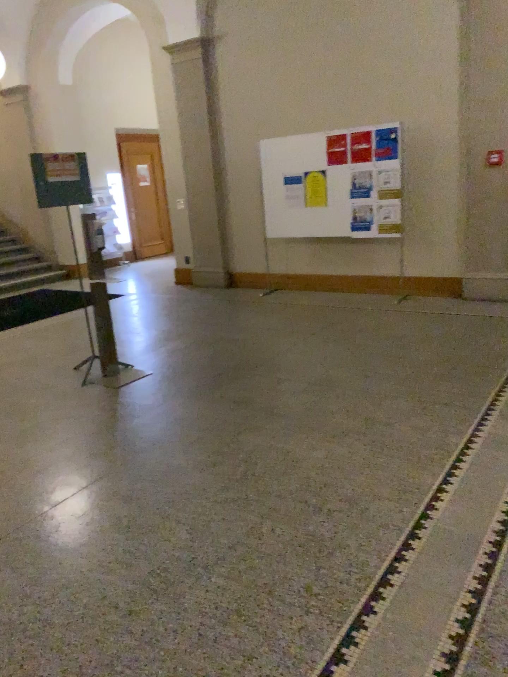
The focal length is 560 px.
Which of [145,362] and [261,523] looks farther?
[145,362]

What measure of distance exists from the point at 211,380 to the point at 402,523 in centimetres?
224

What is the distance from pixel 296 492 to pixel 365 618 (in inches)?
34.4

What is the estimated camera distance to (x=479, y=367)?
4.14m

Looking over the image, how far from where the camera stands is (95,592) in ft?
7.21

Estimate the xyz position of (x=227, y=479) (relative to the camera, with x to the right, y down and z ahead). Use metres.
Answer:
(-0.13, 0.78, 2.97)

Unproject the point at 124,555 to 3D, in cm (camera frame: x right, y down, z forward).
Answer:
(-55, 96, 240)

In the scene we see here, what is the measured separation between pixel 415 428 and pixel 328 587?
1445 millimetres

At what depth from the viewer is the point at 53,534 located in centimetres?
260

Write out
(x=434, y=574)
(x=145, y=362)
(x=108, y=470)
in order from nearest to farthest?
(x=434, y=574), (x=108, y=470), (x=145, y=362)

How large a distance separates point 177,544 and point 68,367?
9.58 feet

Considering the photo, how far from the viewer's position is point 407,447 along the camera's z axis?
313 cm

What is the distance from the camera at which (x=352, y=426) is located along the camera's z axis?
3.46m

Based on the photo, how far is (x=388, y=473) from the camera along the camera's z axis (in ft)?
9.47

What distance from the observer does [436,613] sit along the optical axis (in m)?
1.96

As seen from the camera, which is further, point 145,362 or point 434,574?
point 145,362

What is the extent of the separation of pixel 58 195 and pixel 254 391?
7.14ft

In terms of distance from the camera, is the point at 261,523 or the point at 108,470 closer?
the point at 261,523

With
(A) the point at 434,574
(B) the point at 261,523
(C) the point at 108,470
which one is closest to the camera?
(A) the point at 434,574

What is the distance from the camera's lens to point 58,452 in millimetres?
3430

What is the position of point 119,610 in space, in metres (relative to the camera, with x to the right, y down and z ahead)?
(-0.50, 1.04, 2.09)

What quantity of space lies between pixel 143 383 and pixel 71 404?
58 centimetres

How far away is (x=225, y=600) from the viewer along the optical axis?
6.90 feet
